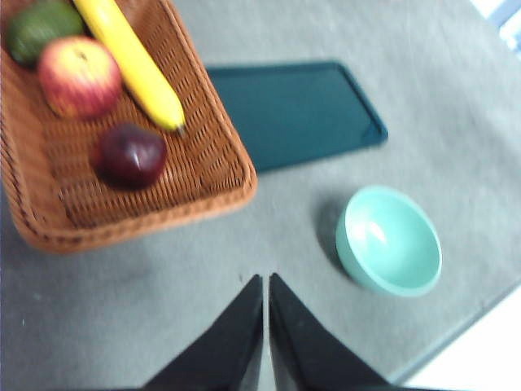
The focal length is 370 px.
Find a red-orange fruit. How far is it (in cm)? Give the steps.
Location: (79, 76)
Edges: (42, 89), (115, 65)
Size in pixels = sqrt((115 - 42)^2 + (89 - 65)^2) = 77 px
Real size ≈ 6.6 cm
Distance = focal length * real size / size in pixels = 370 * 6.6 / 77 = 31.7 cm
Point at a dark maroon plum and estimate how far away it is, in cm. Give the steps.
Location: (129, 154)
Edges: (126, 190), (135, 125)
Size in pixels = sqrt((135 - 126)^2 + (190 - 125)^2) = 66 px
Real size ≈ 5.7 cm
Distance = focal length * real size / size in pixels = 370 * 5.7 / 66 = 32.0 cm
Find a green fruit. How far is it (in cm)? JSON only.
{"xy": [41, 25], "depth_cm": 34.3}
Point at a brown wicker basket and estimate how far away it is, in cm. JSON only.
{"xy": [163, 203], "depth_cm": 36.5}
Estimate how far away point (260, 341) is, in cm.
11.0
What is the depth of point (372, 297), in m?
0.416
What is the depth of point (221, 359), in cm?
7.5
